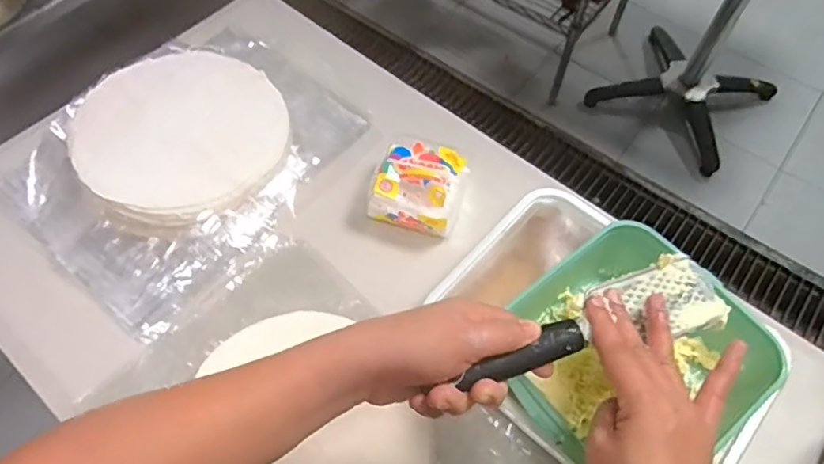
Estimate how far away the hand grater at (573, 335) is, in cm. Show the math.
Edges: (454, 382), (729, 308)
Real size: about 20.1 cm
Size in pixels = sqrt((729 - 454)^2 + (382 - 308)^2) = 285 px
Focal length: about 560 px
Depth = focal length * real size / size in pixels = 560 * 20.1 / 285 = 39.5 cm
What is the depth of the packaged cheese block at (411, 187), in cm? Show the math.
Edges: (373, 178), (462, 201)
Real size: about 11.3 cm
Size in pixels = sqrt((462 - 373)^2 + (201 - 178)^2) = 92 px
Depth = focal length * real size / size in pixels = 560 * 11.3 / 92 = 68.8 cm
